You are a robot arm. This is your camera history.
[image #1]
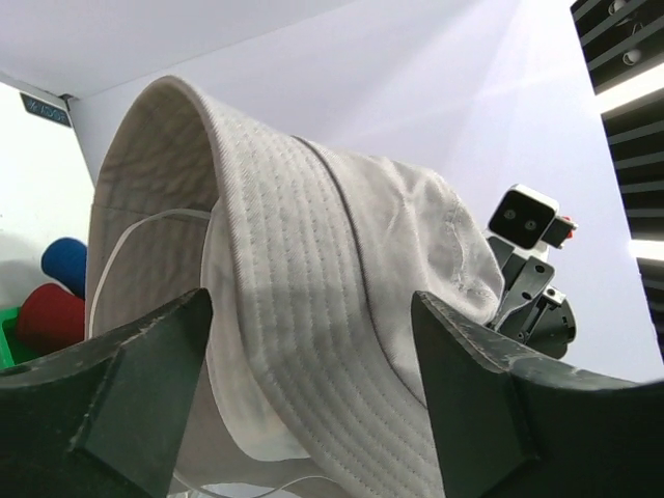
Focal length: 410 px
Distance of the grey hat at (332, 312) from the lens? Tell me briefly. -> Roughly 13.9 centimeters.
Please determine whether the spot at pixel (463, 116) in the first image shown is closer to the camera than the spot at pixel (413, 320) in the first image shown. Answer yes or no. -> No.
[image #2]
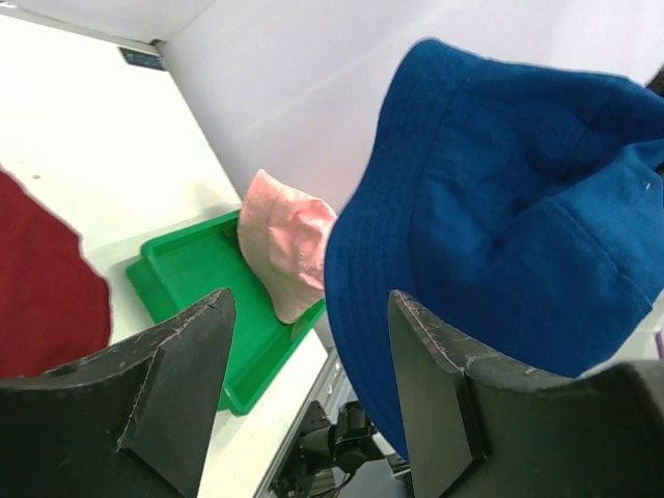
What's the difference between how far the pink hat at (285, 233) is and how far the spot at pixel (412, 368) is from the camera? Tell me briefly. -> Approximately 58.8 centimeters.
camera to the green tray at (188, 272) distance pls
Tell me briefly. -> The camera is 60.3 centimeters from the green tray at (188, 272).
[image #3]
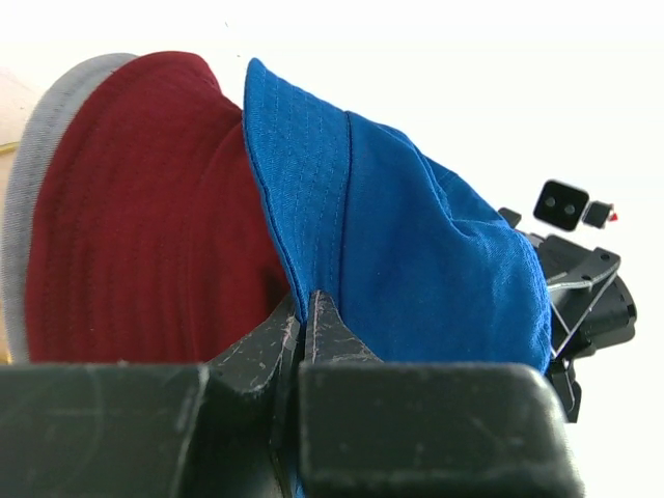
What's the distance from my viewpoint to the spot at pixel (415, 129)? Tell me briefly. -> About 93.7 centimeters from the camera.
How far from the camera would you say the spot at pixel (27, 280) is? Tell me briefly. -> Close to 14.9 centimeters.
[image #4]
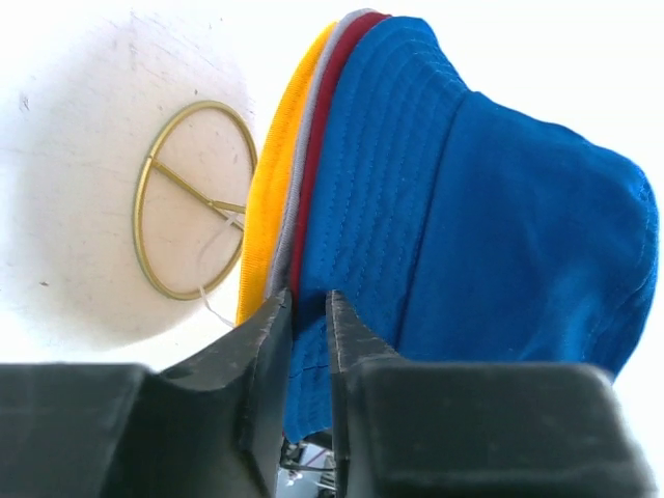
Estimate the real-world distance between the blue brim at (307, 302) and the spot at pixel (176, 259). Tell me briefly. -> Roughly 16.8 centimeters in a straight line.
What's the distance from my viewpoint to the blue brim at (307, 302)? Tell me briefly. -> It's 14.3 centimeters away.
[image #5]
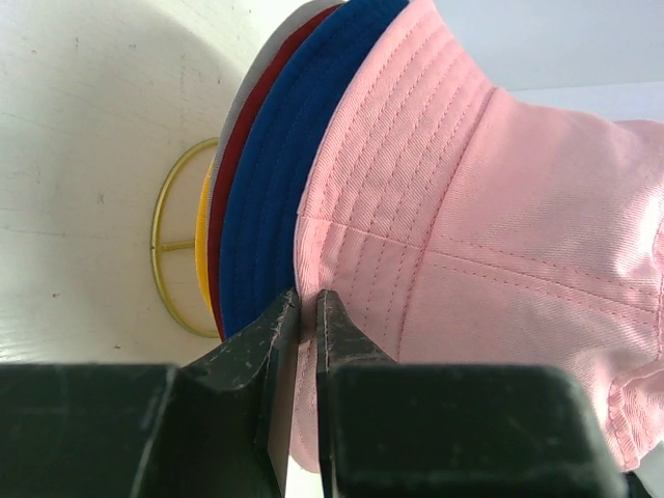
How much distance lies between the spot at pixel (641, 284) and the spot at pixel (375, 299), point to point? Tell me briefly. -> It's about 8.4 centimeters.
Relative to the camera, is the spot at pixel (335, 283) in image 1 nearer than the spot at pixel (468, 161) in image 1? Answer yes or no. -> Yes.
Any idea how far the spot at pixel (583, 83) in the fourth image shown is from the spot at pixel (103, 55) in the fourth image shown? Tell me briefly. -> Around 93.2 centimeters.
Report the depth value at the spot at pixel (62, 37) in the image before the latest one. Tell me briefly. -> Estimated at 17.5 centimeters.
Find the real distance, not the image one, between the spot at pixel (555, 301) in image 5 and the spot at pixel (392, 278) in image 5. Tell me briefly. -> I'd say 5.3 centimeters.
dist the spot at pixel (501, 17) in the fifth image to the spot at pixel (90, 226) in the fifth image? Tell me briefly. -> The distance is about 71.0 centimeters.
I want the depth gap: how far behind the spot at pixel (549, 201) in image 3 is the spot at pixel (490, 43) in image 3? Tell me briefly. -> 25.4 centimeters more distance.
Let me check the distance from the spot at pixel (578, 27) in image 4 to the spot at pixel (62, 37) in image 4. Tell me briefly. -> Just about 87.7 centimeters.
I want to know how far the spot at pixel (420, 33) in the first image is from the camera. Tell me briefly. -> It's roughly 76.9 centimeters from the lens.
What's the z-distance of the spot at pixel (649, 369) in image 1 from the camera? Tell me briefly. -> The depth is 76.9 centimeters.
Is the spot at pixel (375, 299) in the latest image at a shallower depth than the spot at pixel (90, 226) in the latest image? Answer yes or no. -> Yes.
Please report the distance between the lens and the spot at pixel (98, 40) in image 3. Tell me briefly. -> The camera is 31.8 centimeters from the spot at pixel (98, 40) in image 3.
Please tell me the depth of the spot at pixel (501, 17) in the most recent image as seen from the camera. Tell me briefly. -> About 65.4 centimeters from the camera.
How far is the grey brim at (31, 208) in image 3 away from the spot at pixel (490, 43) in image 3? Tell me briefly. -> Close to 68.9 centimeters.
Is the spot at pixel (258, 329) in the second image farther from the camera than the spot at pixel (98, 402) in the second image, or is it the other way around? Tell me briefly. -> Looks like the spot at pixel (258, 329) in the second image.
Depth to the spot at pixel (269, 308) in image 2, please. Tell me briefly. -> Maybe 75.1 centimeters.
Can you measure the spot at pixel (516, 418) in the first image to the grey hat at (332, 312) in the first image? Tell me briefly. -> Approximately 7.9 centimeters.
